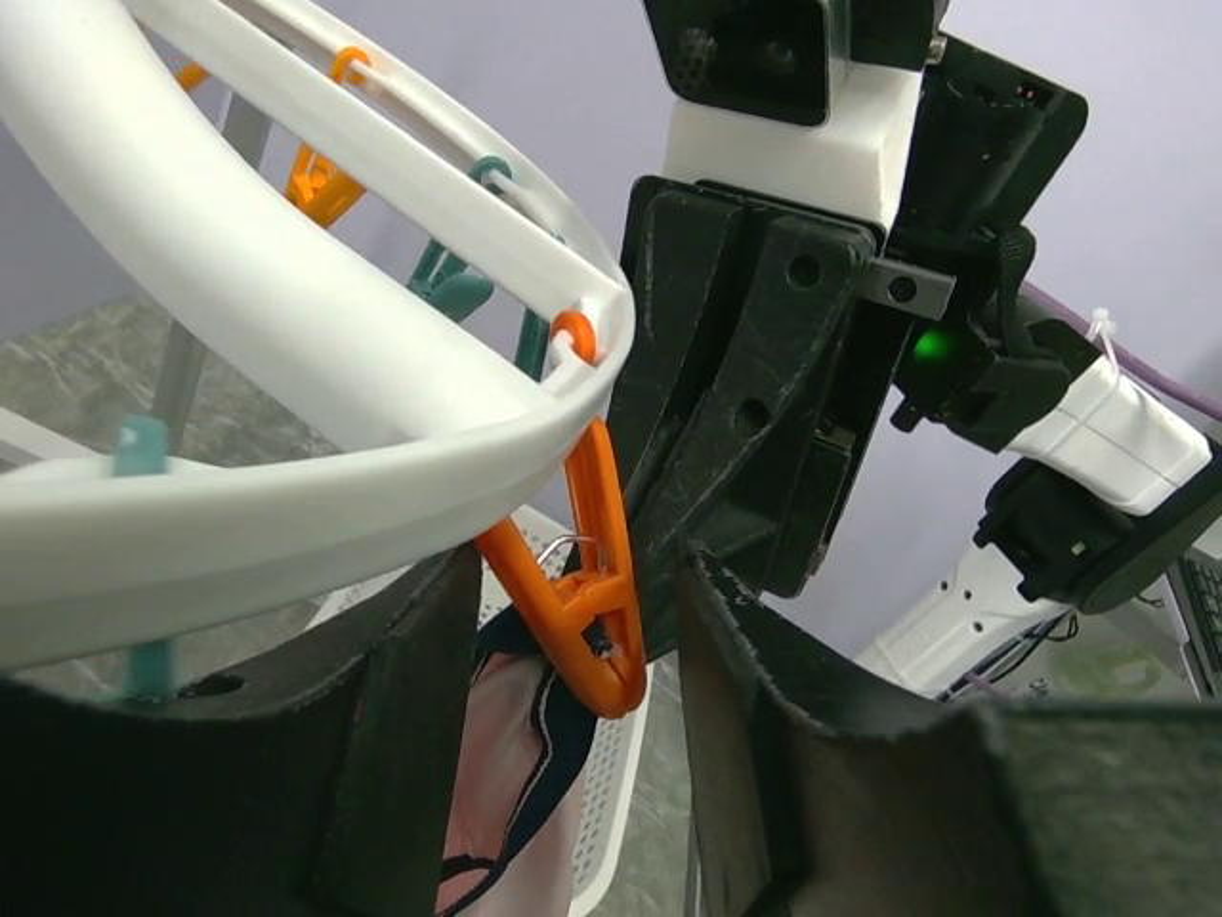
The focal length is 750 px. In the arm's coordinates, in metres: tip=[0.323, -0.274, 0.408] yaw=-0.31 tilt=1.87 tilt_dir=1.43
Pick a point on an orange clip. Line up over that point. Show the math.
Orange clip: at (596, 621)
Spot straight below the gripper: (578, 552)
Error right in the picture ~ 0.010 m
Error up in the picture ~ -0.004 m
Picture right, in the arm's axes = (cos(yaw), sin(yaw)) = (cos(-0.31), sin(-0.31)) = (0.952, -0.305)
Picture up, in the arm's axes = (-sin(yaw), cos(yaw)) = (0.305, 0.952)
Move = error right * picture right + error up * picture up = 0.010 * (0.952, -0.305) + (-0.004) * (0.305, 0.952) = (0.008, -0.007) m
Goal = tip + move = (0.323, -0.274) + (0.008, -0.007) = (0.331, -0.281) m
Length of the move = sqrt(0.008**2 + (-0.007)**2) = 0.011 m
Already lined up (within 0.02 m)? 0.011 < 0.02, so yes
